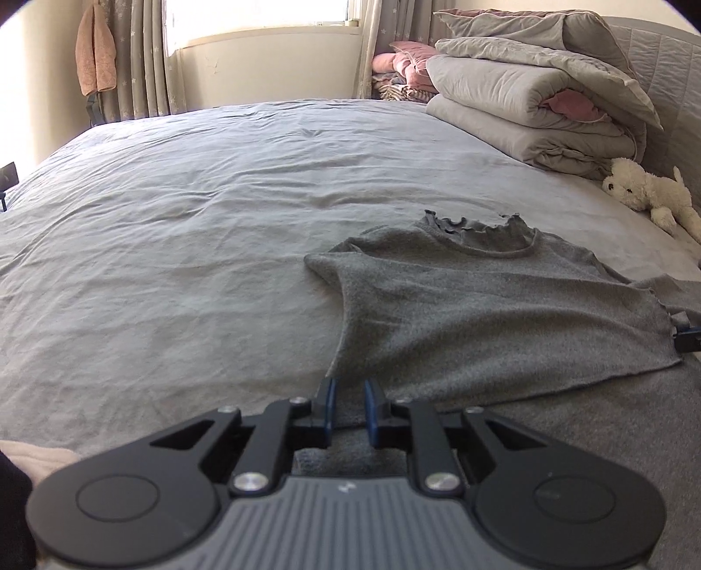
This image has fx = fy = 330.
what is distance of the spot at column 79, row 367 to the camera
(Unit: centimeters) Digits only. 16.9
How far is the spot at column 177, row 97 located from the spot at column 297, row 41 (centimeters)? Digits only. 92.3
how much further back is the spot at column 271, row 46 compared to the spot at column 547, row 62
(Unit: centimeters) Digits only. 120.5
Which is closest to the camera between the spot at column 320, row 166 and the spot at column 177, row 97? spot at column 320, row 166
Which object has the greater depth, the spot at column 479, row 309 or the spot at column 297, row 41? spot at column 297, row 41
